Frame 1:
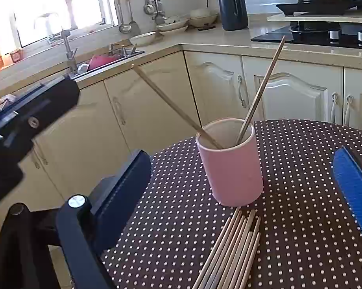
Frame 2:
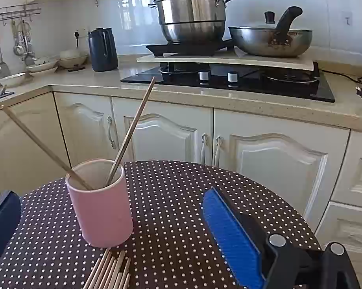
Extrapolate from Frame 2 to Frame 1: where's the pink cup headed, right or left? right
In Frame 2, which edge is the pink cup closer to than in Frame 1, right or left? left
